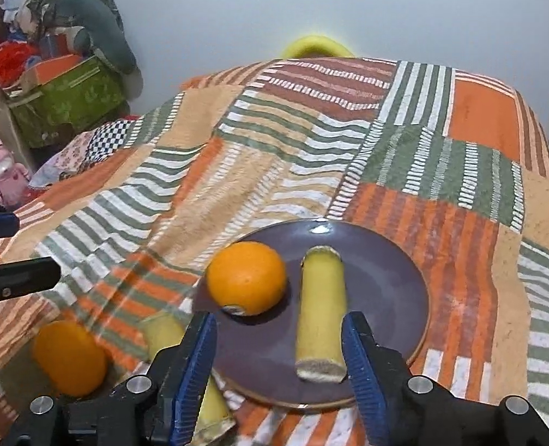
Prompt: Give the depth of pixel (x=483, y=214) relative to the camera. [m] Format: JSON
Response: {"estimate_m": 0.317}

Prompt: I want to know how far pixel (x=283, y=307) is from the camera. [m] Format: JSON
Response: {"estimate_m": 0.272}

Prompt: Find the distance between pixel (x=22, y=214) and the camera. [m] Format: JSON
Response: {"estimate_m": 0.370}

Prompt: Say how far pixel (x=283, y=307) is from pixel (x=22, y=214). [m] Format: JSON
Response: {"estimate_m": 0.378}

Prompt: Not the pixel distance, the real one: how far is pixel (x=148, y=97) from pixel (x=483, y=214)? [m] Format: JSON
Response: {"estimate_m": 1.618}

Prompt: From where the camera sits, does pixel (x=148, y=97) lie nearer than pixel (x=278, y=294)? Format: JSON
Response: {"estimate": false}

